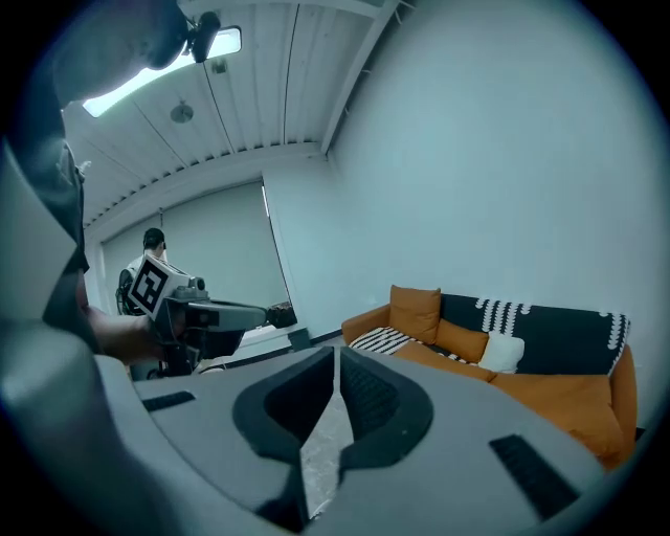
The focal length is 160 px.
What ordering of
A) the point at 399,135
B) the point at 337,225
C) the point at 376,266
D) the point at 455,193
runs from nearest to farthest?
1. the point at 455,193
2. the point at 399,135
3. the point at 376,266
4. the point at 337,225

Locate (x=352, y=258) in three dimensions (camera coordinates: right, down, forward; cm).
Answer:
(21.4, -15.2, 214.1)

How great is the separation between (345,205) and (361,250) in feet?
2.199

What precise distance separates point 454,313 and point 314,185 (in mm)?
2155

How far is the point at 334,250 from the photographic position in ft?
6.806

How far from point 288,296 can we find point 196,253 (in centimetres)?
149.0

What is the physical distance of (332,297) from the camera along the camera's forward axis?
2.054m

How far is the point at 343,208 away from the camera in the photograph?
2128 millimetres

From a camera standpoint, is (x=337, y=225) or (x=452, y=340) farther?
(x=337, y=225)

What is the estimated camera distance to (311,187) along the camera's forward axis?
2019 millimetres

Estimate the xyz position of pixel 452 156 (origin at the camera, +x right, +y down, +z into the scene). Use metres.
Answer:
(0.679, -0.660, 0.675)

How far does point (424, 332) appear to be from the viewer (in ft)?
3.028

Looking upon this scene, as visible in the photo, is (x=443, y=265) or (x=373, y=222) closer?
(x=443, y=265)

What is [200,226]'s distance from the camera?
1.810 metres

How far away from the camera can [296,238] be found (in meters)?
1.953

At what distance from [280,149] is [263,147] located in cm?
24.8

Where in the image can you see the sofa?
[504,356]

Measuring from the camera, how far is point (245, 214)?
2.003 metres
